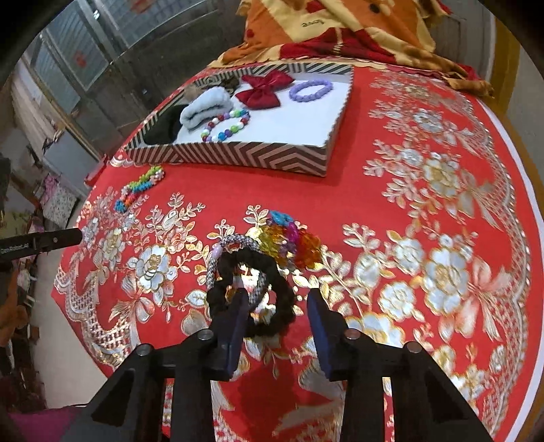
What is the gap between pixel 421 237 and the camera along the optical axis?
0.457 ft

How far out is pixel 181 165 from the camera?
0.24m

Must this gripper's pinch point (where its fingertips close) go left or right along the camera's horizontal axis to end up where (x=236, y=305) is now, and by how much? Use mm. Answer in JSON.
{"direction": "left", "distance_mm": 20}

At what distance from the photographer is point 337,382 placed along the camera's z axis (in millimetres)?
113

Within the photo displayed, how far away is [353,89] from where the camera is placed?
24.9 cm

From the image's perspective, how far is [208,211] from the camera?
19.8cm

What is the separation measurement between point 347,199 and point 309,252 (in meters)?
0.06

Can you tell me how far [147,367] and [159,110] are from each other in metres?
0.42

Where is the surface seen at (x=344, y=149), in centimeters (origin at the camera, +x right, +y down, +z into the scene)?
(7.3, -9.6, 19.5)

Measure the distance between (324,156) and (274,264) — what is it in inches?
3.69

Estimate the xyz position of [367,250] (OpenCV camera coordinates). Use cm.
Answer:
(7.0, 0.7, 14.7)

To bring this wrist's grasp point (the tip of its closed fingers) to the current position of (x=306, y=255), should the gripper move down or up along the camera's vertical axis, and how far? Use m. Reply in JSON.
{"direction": "up", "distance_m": 0.026}

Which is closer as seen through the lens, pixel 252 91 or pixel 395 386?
pixel 395 386

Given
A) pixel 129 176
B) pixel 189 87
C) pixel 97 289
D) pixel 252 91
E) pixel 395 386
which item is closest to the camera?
pixel 395 386

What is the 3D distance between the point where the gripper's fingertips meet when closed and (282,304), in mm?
15

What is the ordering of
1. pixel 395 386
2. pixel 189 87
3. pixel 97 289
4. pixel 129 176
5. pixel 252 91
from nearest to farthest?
pixel 395 386, pixel 97 289, pixel 252 91, pixel 129 176, pixel 189 87

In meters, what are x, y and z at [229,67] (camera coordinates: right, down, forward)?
(-0.124, -0.481, 0.421)

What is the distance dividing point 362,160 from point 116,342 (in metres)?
0.32

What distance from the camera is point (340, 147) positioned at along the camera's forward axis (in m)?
0.20

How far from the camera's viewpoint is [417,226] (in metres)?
0.14

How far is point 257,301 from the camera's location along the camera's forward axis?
148 mm

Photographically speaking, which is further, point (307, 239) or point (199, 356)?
point (307, 239)

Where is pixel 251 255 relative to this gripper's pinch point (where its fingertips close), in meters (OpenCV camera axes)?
(-0.018, -0.026, 0.028)

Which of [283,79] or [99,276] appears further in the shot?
[283,79]

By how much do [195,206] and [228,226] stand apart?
0.05m

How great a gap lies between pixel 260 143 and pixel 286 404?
204mm

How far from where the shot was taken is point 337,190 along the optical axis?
17.5 centimetres
